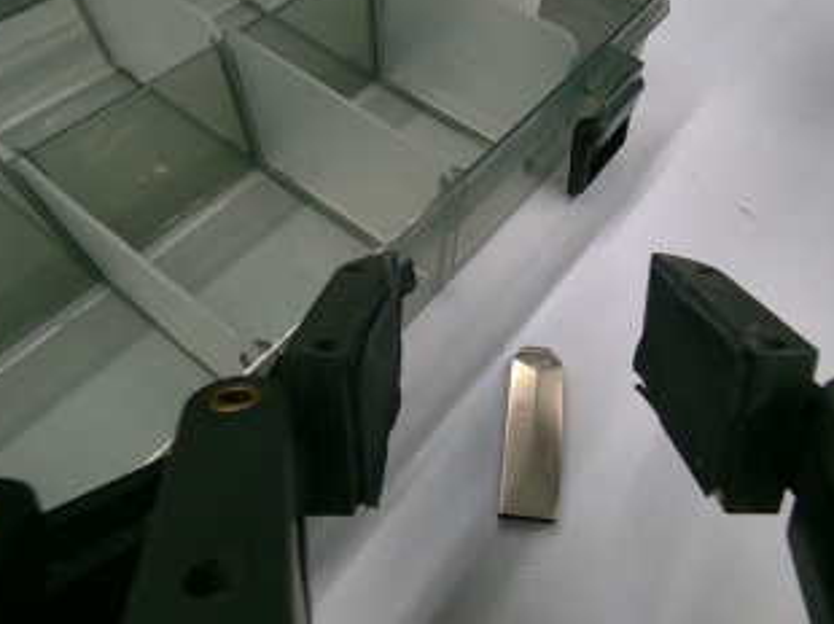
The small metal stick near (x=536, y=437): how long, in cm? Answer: 3.7 cm
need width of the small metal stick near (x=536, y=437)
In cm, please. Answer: 1.2 cm
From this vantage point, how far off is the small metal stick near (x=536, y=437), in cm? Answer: 12.4 cm
